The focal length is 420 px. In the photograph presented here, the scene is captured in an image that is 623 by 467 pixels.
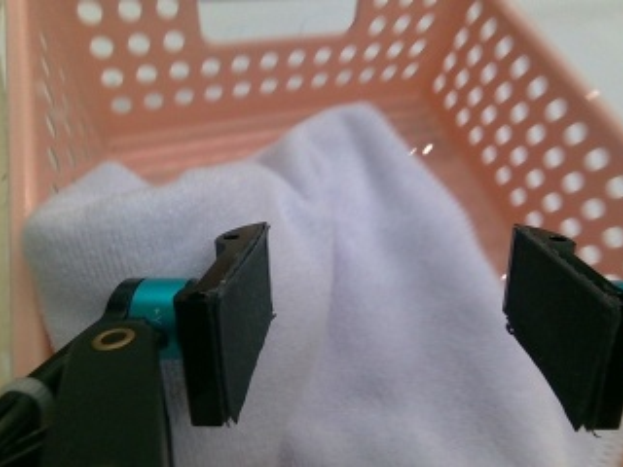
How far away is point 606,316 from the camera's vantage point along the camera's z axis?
63 millimetres

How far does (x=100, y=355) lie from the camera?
0.208 feet

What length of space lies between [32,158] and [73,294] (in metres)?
0.046

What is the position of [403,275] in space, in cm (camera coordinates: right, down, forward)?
(4.4, 2.0, 19.9)

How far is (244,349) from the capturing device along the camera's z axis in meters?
0.081

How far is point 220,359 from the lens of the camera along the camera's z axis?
71 mm

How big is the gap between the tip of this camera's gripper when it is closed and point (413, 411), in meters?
0.089

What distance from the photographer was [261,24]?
0.976ft

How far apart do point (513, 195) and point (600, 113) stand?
61mm

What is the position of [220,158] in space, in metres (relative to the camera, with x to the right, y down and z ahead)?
(-0.048, -0.040, 0.231)

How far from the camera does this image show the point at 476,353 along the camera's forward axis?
0.177 metres

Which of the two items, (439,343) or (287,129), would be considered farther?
(287,129)

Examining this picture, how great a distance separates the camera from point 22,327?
9.5 cm

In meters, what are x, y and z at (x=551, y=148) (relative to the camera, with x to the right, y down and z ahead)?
(0.113, -0.040, 0.188)

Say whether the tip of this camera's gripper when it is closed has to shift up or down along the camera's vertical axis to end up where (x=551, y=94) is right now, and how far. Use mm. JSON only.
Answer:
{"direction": "up", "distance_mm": 70}

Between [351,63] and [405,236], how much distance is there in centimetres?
10.5

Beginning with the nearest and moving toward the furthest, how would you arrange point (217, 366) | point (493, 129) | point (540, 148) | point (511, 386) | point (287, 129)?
point (217, 366) < point (511, 386) < point (540, 148) < point (493, 129) < point (287, 129)

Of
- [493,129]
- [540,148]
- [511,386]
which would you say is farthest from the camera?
[493,129]

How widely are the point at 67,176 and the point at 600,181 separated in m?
0.206

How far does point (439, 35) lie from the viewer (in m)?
0.238

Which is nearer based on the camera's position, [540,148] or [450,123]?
[540,148]

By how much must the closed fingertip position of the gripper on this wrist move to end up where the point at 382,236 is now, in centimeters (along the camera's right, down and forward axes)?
(1.5, -0.5, 9.7)

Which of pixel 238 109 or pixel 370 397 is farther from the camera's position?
pixel 238 109

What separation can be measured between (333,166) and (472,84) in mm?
92

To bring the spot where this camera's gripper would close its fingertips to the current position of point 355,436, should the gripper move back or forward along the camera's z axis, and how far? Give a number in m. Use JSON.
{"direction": "forward", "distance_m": 0.048}

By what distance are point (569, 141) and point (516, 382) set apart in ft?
0.357

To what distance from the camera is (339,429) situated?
6.34 inches
